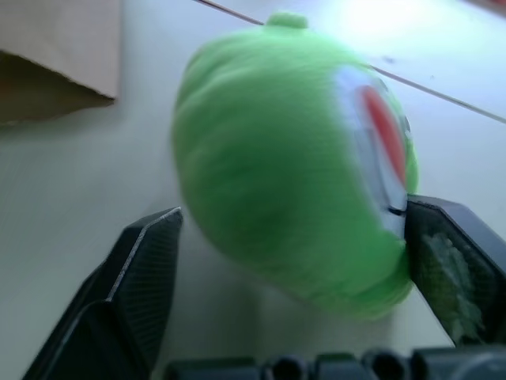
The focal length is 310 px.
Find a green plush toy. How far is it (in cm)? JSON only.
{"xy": [292, 161], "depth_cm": 6.9}
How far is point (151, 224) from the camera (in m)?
0.080
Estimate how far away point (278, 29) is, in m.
0.091
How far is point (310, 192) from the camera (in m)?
0.068
